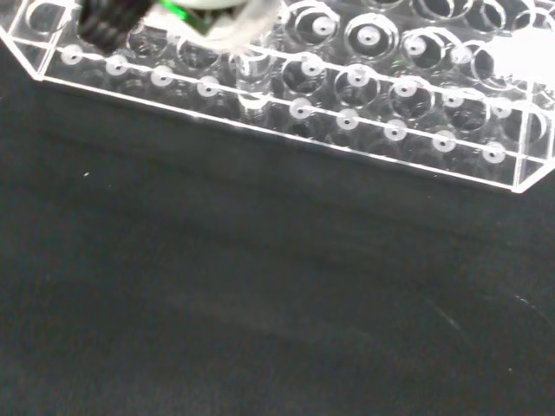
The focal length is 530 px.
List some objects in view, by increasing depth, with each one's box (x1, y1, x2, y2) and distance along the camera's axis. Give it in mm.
clear test tube: [230, 50, 276, 127]; 237 mm
clear test tube: [334, 63, 381, 108]; 257 mm
clear test tube: [388, 75, 435, 120]; 257 mm

